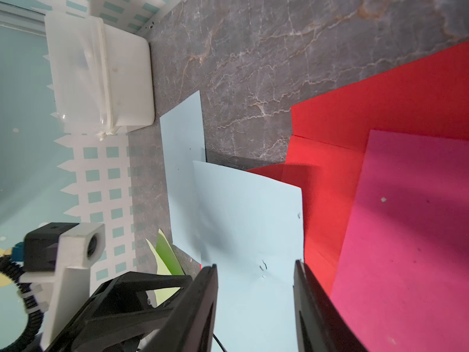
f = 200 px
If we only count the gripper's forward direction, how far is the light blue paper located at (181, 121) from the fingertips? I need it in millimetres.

218

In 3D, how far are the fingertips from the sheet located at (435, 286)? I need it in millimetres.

85

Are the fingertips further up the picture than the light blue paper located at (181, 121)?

no

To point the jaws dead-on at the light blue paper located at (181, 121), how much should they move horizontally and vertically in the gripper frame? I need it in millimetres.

left: 103, then up: 20

